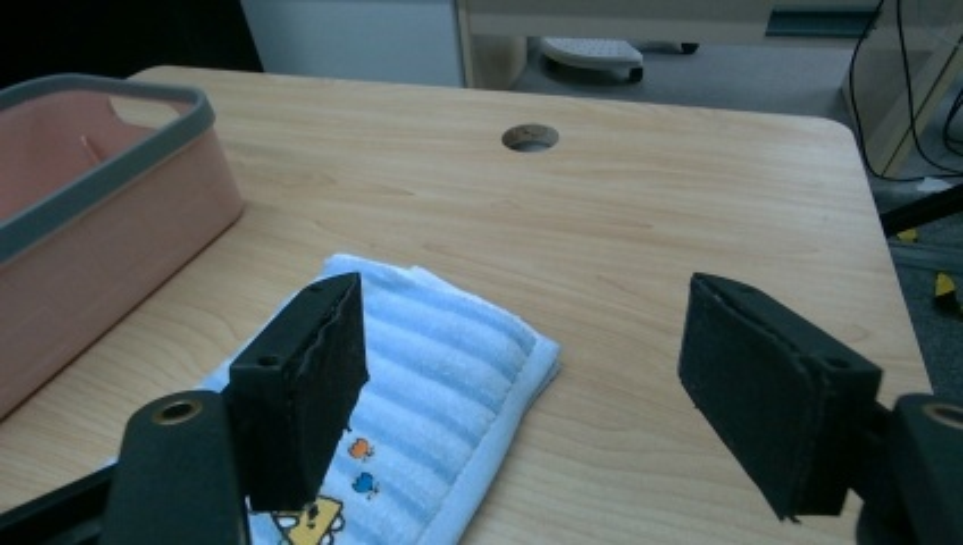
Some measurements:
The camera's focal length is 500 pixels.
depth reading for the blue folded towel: 0.230 m.
